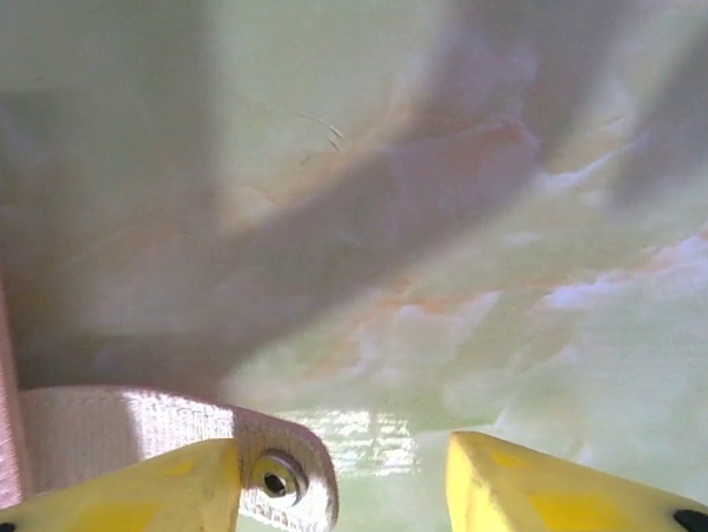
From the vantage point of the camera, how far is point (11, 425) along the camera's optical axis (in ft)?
0.330

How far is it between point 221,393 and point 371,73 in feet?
0.231

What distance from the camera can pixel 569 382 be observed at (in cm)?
11.5

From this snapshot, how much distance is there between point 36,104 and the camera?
0.096 m

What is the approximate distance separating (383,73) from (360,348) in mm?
54

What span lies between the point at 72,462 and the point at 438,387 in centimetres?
7.7

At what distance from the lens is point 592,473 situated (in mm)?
75

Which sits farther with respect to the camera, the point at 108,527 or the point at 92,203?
the point at 92,203

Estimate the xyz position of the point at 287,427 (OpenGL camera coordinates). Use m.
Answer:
(-0.013, -0.031, -0.103)

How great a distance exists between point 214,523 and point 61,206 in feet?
0.213

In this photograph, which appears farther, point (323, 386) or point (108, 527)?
point (323, 386)

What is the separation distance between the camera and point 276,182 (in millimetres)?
102

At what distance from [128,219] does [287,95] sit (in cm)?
3.9

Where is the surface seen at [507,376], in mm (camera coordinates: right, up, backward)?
(32, -23, -114)

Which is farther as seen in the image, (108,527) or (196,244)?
(196,244)

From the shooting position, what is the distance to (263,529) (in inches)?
4.66

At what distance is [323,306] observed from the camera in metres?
0.108

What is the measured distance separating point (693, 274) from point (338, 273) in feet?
0.238

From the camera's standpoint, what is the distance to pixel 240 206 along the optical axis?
4.04 inches

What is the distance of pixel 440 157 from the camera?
0.103 m

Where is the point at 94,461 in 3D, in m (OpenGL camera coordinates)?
(-0.053, -0.040, -0.108)
